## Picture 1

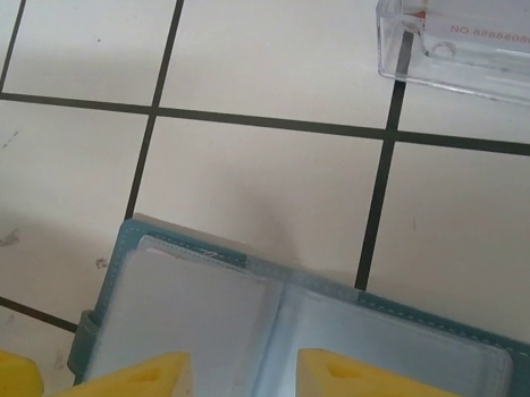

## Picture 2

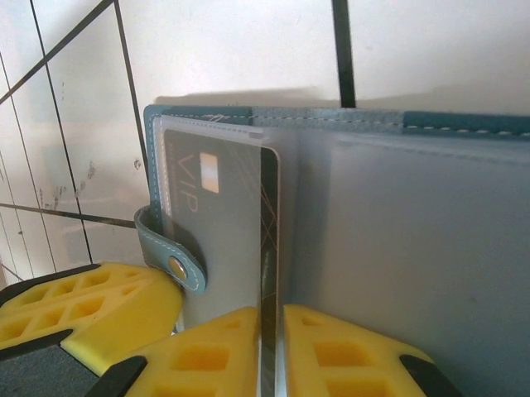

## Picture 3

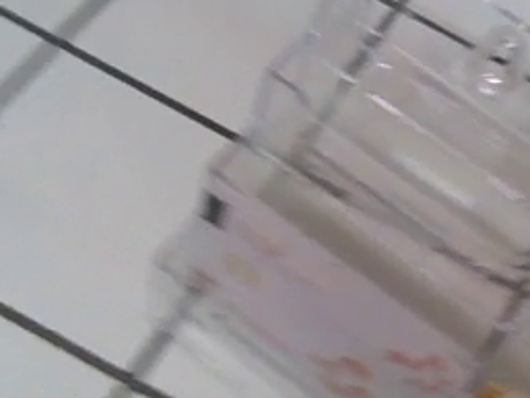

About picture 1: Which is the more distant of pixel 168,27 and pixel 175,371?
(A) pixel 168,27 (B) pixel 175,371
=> A
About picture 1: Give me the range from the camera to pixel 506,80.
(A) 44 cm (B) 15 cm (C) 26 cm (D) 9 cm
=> B
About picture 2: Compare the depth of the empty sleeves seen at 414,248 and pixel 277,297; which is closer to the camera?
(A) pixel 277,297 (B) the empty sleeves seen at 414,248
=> B
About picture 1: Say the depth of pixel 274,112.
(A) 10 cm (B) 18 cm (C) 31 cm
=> B
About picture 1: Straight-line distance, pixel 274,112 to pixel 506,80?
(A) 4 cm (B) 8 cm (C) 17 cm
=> B
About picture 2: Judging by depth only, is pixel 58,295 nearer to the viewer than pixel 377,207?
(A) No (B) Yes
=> A
